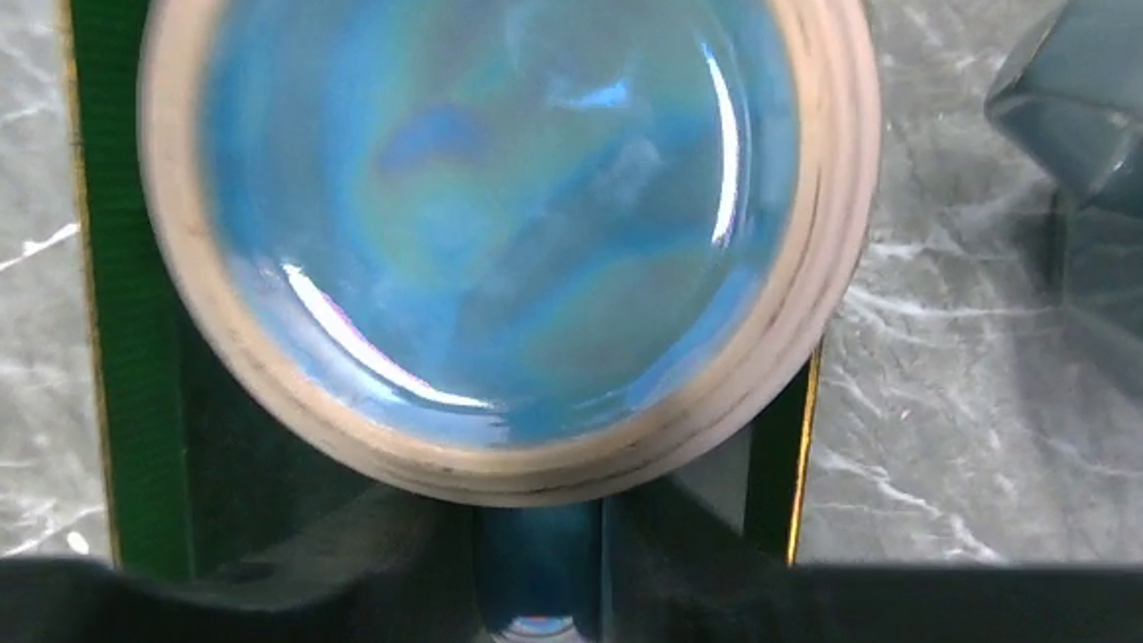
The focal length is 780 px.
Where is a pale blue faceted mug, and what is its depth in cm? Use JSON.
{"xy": [510, 146], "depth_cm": 8.3}
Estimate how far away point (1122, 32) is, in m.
0.093
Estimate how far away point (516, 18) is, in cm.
8.0
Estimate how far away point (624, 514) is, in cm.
9.6
